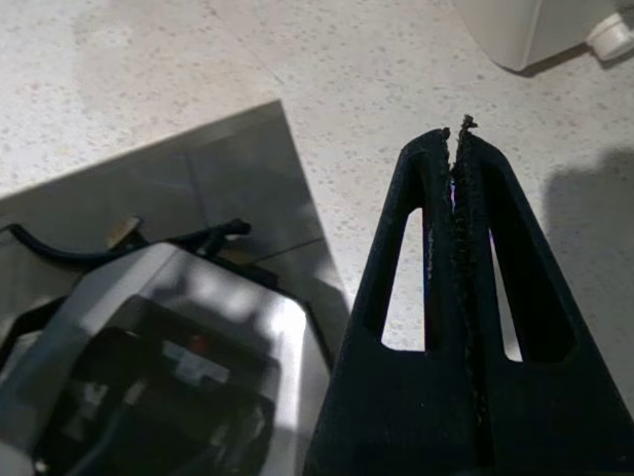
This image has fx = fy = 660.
Judging from the image, how far is pixel 587,271 from pixel 530,408, in millimeters? Tell me briefly. 330 millimeters
If you measured straight from pixel 206,282 to pixel 4,275 with a ruler, what would you get, in millimeters? Tell me briefly. About 534 millimeters apart.
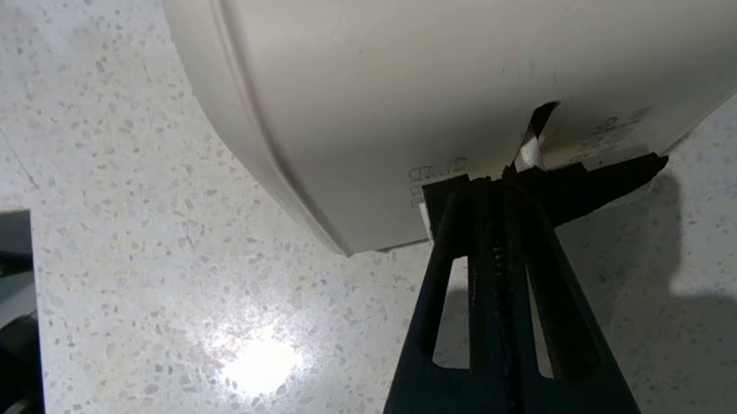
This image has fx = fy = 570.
Judging from the image, how far is pixel 91,70 from pixel 3,101, in millimeters? Tell me briefly. 40 millimeters
If you measured straight from pixel 503,411 to pixel 702,69 with a ruler, what would you get, in millimeters? Tell me briefly. About 75 millimeters apart.
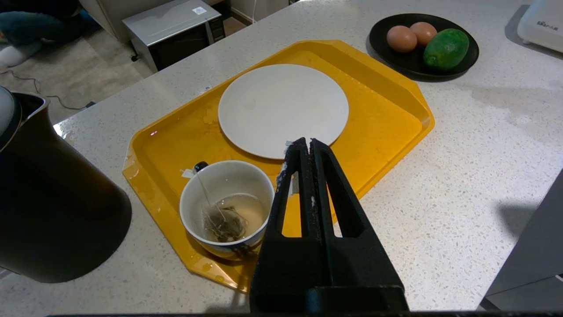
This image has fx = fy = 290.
Judging from the image, how far is pixel 377,36 from pixel 119,296, in millimeters? Tell me briefly. 606 millimeters
If you measured straight from pixel 14,267 to pixel 397,251 with a ruler, what would you get, in millimeters? Tell me briefly. About 414 millimeters apart.
